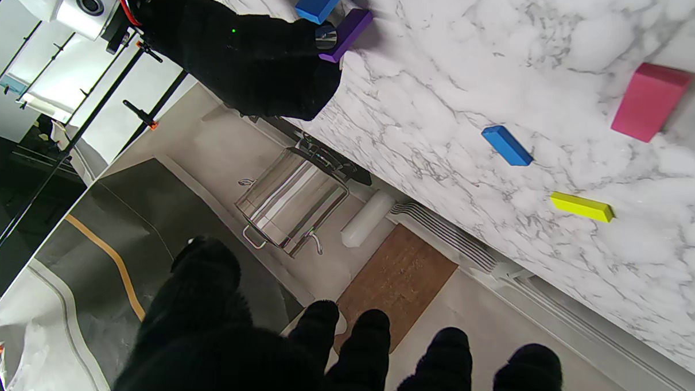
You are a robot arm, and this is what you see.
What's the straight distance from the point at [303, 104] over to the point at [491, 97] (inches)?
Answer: approx 5.6 inches
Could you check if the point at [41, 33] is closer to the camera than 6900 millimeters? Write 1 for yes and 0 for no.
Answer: 1
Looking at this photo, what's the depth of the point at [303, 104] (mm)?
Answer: Roughly 255 millimeters.
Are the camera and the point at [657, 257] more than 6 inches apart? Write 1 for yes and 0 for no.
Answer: 1
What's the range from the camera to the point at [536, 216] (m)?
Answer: It's roughly 0.357 meters from the lens.
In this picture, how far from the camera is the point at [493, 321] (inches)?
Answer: 24.2 inches or so.
